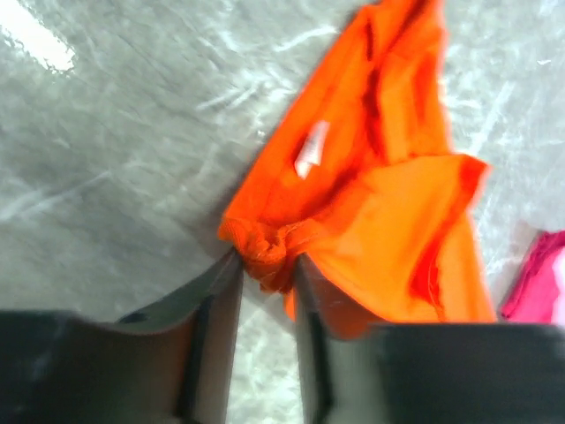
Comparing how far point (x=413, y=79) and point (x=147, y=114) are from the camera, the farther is point (x=413, y=79).
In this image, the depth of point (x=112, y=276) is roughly 160mm.
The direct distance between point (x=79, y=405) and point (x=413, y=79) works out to 247mm.
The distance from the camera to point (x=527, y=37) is 379mm.
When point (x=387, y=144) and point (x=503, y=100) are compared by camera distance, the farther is point (x=503, y=100).
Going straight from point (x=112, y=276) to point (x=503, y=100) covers 427mm.
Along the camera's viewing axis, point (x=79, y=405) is 36mm out.
